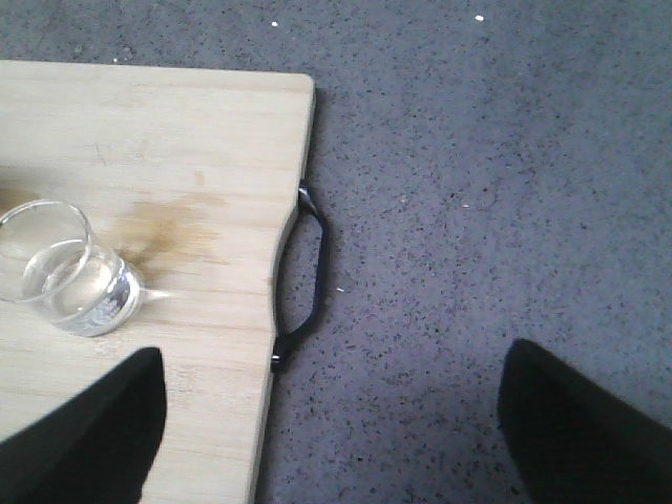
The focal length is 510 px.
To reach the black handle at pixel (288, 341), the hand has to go left.
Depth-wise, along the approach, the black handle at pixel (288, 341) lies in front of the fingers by 13 cm.
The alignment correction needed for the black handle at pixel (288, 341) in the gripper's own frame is 3 cm to the left and 7 cm down.
